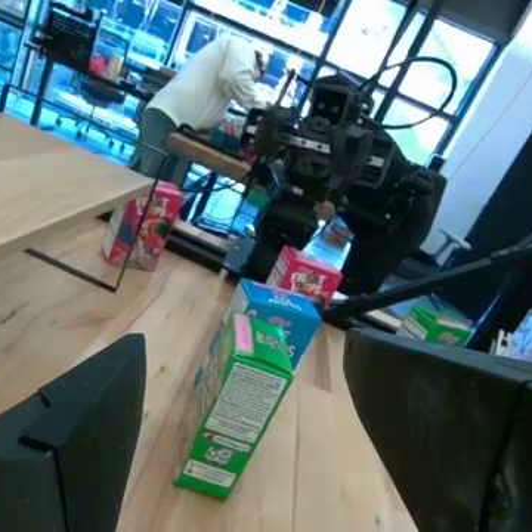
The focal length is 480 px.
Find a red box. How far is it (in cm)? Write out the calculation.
Position in the image: (305, 275)
Edges: (275, 263), (335, 292)
Span in the image = √((335 − 275)² + (292 − 263)²) = 67 px
Actual span ≈ 8.5 cm
Depth = focal length × actual span / span in the image = 480 × 8.5 / 67 = 60.9 cm
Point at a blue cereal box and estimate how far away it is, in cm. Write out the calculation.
Position in the image: (269, 303)
Edges: (234, 296), (310, 338)
Span in the image = √((310 − 234)² + (338 − 296)²) = 87 px
Actual span ≈ 8.0 cm
Depth = focal length × actual span / span in the image = 480 × 8.0 / 87 = 44.1 cm
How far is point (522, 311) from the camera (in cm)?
73.5
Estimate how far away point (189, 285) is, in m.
0.70
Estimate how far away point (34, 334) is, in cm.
45.3
